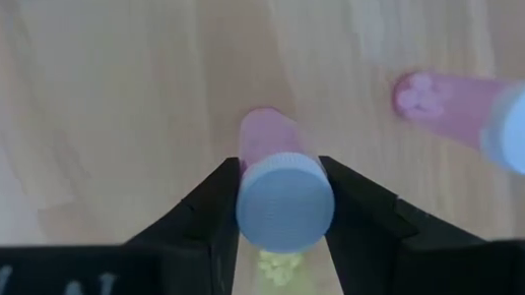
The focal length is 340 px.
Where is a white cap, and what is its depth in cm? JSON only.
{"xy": [285, 197], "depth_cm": 8.5}
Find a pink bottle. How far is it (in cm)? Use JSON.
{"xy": [507, 117], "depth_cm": 9.0}
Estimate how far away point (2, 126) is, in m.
0.14
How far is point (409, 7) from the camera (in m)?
0.14
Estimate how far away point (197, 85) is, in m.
0.14
